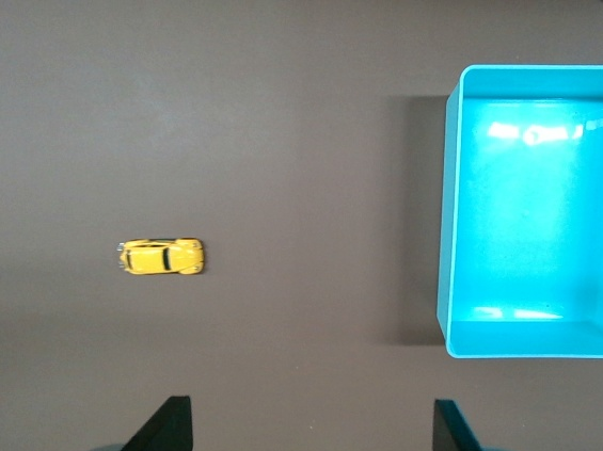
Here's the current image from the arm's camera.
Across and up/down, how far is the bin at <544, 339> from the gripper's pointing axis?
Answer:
266 mm to the right, 84 mm down
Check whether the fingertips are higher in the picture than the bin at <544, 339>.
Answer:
no
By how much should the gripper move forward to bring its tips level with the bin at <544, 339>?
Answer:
~342 mm
